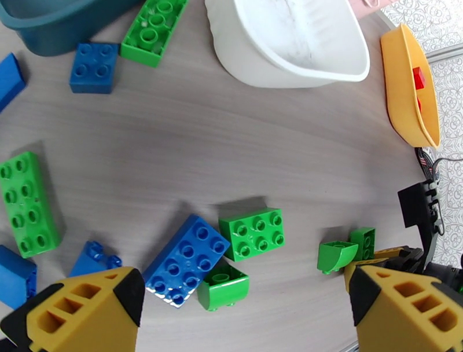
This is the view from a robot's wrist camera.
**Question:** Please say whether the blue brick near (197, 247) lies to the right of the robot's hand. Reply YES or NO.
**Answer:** NO

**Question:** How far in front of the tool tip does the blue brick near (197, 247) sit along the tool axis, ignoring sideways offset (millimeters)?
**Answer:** 58mm

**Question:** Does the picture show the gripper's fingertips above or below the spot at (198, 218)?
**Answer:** Below

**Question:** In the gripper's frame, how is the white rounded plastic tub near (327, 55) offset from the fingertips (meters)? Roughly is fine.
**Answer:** Right 0.10m, up 0.09m, forward 0.22m

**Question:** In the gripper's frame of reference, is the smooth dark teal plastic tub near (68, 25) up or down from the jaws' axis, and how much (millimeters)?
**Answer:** Up 118mm

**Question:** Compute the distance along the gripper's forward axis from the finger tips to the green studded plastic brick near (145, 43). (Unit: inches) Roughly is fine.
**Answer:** 4in

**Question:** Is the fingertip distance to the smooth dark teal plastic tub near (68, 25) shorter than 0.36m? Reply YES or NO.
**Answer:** YES

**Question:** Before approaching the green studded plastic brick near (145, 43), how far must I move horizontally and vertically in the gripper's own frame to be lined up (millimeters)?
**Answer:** Left 67mm, up 98mm

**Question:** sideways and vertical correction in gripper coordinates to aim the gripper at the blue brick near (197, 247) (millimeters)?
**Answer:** Left 30mm, down 33mm

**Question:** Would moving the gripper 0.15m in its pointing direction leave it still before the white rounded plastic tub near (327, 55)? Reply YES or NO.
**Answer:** YES

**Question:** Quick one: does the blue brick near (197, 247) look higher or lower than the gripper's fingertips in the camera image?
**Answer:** Higher

